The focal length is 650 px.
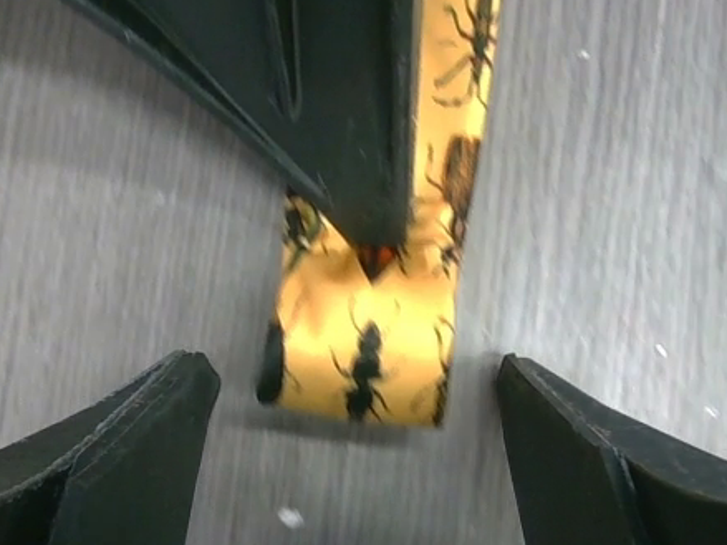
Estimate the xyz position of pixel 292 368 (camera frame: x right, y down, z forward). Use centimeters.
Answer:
(-1.4, 1.9, 13.1)

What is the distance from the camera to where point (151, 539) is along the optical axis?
0.108 m

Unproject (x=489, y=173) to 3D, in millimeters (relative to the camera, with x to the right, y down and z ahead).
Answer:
(31, -24, 159)

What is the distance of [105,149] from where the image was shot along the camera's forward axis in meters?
0.160

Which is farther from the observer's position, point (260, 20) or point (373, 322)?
point (373, 322)

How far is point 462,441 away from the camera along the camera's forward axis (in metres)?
0.151

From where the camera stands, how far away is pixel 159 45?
0.370 ft

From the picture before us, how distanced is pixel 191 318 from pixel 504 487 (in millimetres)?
83

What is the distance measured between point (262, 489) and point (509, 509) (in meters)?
0.057

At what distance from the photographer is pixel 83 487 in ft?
0.270

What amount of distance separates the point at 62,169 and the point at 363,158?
8.2cm

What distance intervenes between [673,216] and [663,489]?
0.334ft

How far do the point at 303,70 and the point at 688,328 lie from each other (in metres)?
0.108

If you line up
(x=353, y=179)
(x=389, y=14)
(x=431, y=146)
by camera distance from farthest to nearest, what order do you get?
(x=431, y=146), (x=353, y=179), (x=389, y=14)

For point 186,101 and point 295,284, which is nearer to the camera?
point 295,284

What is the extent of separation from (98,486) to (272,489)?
67mm

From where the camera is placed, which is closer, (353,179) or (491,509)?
(353,179)

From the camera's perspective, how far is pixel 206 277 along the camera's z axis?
156 mm

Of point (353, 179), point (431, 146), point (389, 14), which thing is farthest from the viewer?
point (431, 146)

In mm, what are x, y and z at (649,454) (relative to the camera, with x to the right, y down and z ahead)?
(39, 25, 88)

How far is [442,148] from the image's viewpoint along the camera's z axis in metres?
0.148

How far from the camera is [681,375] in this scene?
15.3cm

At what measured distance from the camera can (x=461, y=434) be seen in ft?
0.495
